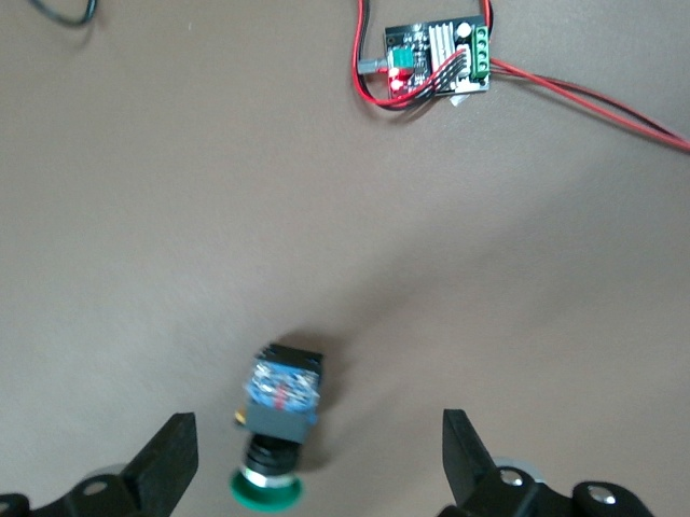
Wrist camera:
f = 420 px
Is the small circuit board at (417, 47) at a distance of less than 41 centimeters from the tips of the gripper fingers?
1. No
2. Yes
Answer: 2. Yes
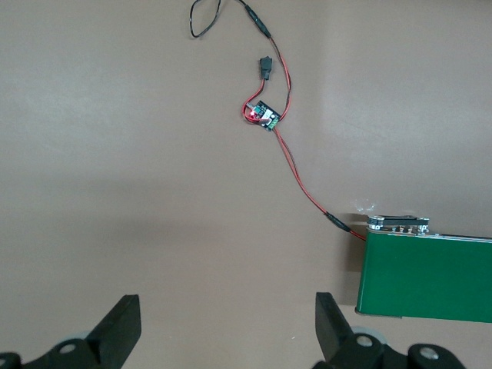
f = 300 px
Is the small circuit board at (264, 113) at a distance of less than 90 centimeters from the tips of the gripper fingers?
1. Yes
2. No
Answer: 1. Yes
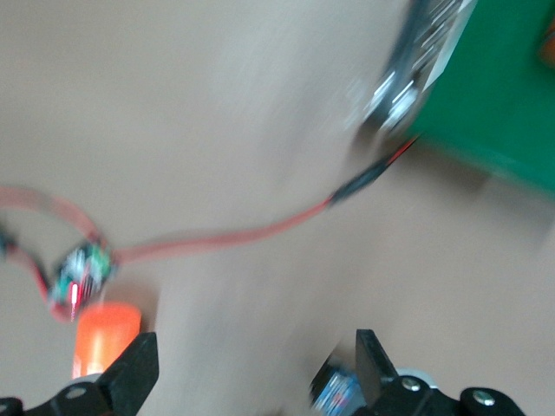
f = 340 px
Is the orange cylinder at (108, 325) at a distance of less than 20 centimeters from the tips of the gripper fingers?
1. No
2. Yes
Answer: 2. Yes
